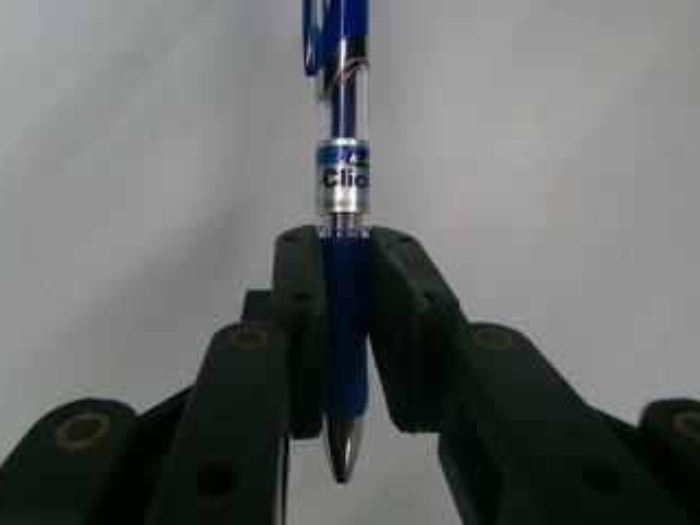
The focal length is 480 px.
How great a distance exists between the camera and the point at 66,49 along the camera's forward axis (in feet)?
0.42

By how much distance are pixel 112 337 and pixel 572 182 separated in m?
0.15

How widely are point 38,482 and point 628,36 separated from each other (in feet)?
0.65

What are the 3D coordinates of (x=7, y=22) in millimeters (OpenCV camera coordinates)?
(-95, -67, 124)

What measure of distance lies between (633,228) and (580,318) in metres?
0.04

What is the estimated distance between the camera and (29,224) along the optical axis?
127 millimetres

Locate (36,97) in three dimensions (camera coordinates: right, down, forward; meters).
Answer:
(-0.089, -0.047, 0.126)

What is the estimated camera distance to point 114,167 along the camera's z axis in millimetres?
132

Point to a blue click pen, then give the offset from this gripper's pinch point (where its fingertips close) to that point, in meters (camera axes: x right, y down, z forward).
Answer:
(344, 165), offset (-0.002, -0.020, -0.026)

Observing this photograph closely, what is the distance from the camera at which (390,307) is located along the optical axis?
0.08m

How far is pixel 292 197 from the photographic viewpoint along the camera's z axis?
0.14 m

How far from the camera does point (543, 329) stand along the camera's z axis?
0.539 ft

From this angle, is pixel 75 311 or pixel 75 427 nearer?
pixel 75 427

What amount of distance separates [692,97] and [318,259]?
16.1cm

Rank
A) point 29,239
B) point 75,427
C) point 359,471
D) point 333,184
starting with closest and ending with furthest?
point 75,427 < point 333,184 < point 29,239 < point 359,471

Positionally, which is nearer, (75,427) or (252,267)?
(75,427)

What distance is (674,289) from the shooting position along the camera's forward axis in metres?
0.17

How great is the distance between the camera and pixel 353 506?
0.15 meters
